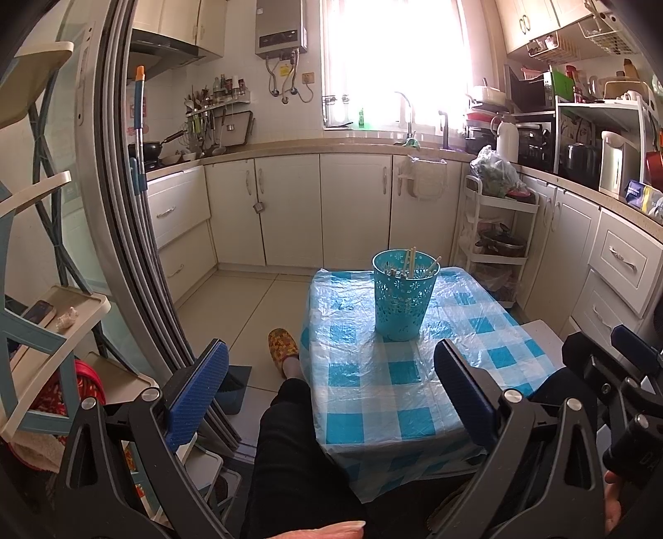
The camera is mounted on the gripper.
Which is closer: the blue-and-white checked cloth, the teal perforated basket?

Pretty sure it's the blue-and-white checked cloth.

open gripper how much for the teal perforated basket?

My estimate is 11.1 cm.

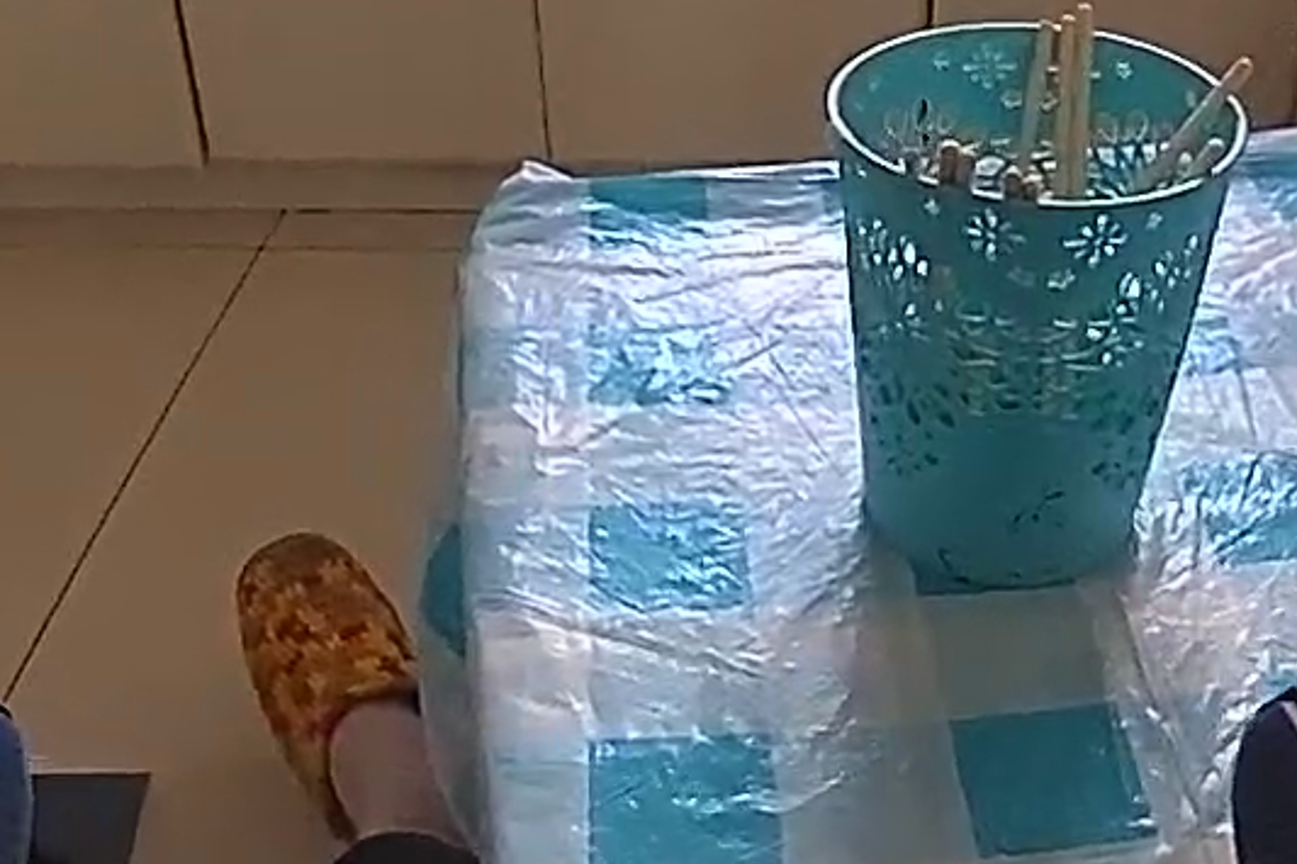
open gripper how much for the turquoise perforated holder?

My estimate is 11.0 cm.

